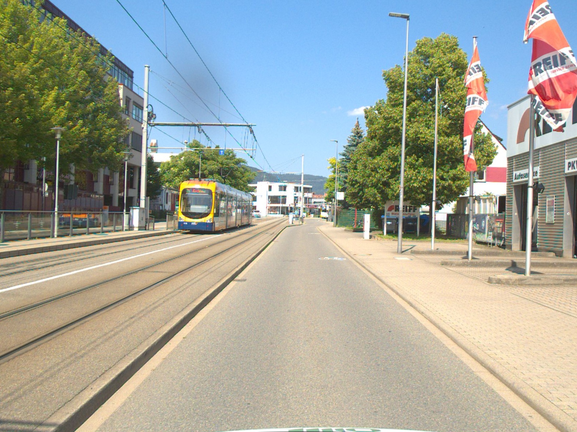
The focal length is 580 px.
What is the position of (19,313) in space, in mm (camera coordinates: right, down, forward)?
(-3524, 1215, 7740)

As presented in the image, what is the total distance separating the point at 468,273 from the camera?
14.8 metres

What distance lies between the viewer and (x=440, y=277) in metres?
13.6

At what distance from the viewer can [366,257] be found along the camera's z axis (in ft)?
65.5

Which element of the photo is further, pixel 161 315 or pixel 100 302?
pixel 100 302

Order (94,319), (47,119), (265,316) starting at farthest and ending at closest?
(47,119), (265,316), (94,319)

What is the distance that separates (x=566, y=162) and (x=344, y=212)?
43059mm

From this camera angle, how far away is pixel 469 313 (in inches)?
344

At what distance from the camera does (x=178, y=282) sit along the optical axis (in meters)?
11.6

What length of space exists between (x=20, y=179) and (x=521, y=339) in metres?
46.8

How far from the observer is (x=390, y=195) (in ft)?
112

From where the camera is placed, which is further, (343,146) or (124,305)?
(343,146)

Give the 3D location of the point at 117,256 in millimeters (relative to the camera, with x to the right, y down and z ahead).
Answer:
(-5050, 1129, 17362)

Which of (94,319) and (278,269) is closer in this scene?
(94,319)

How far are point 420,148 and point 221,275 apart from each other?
2549cm

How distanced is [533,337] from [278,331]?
3172mm

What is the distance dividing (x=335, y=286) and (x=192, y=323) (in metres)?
4.70

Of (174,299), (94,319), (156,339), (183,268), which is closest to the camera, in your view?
(156,339)

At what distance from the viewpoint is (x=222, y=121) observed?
37014mm

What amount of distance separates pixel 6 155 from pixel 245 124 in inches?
540

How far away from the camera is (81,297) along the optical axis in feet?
30.6

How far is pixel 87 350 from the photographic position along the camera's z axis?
586 cm

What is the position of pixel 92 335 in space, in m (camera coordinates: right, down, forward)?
(-2.19, 1.28, 6.59)
